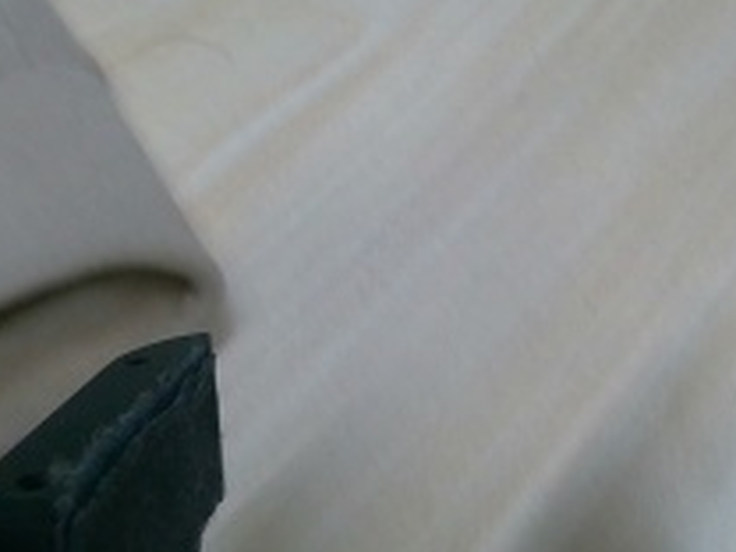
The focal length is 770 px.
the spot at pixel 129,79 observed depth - 161 mm
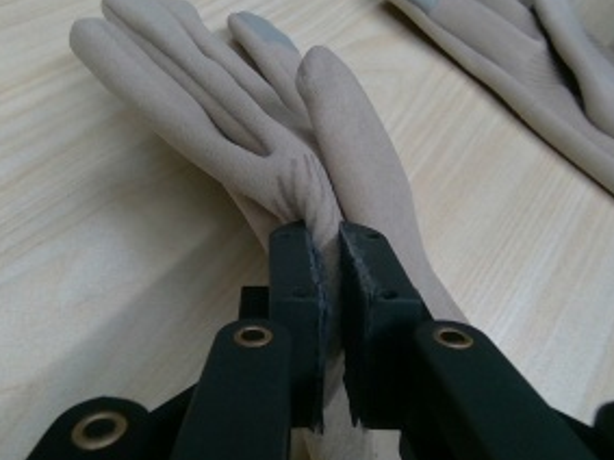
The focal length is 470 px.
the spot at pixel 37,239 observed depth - 135 mm
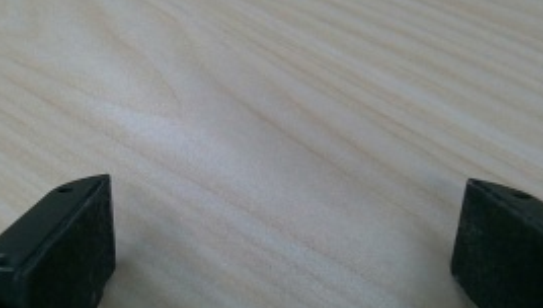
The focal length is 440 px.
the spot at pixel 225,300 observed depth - 99 mm
